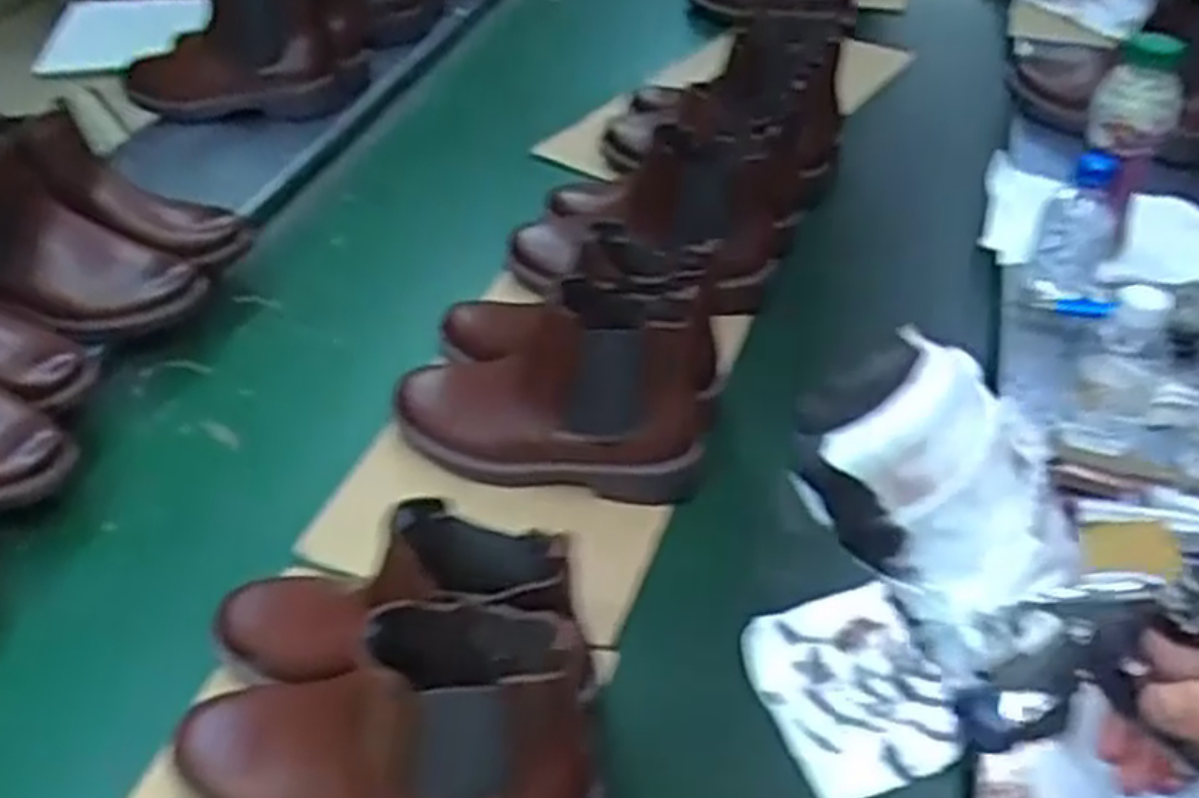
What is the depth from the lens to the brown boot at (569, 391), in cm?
82.7
